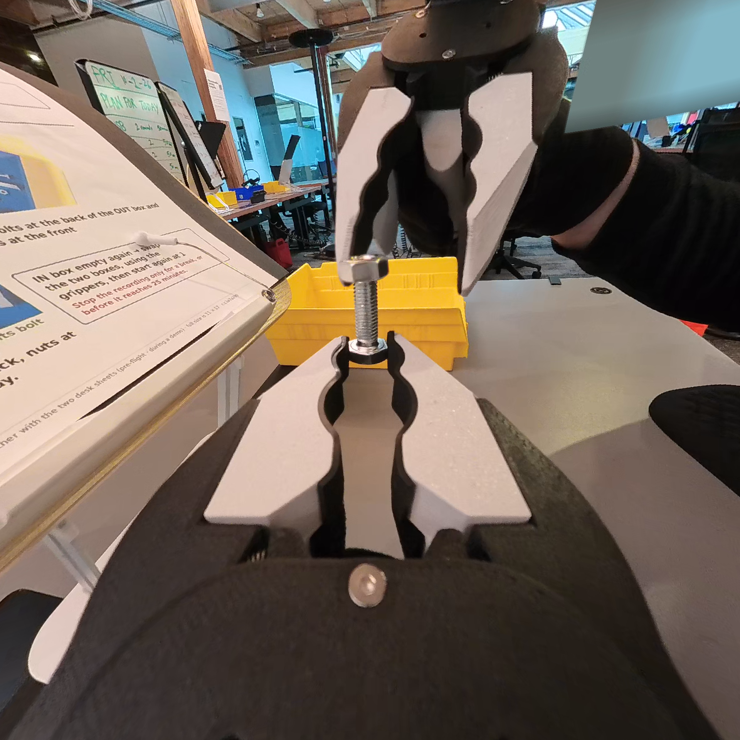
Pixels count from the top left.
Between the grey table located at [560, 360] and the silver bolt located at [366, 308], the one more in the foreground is the silver bolt.
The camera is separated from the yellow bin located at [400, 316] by 0.388m.
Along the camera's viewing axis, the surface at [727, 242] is 0.227m out.
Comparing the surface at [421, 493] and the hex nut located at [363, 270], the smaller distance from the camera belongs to the surface at [421, 493].
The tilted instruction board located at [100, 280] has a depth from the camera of 0.183m.
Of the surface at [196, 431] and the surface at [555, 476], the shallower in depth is the surface at [555, 476].
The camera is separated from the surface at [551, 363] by 0.430m.
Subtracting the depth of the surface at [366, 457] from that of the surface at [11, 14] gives 3.818m.
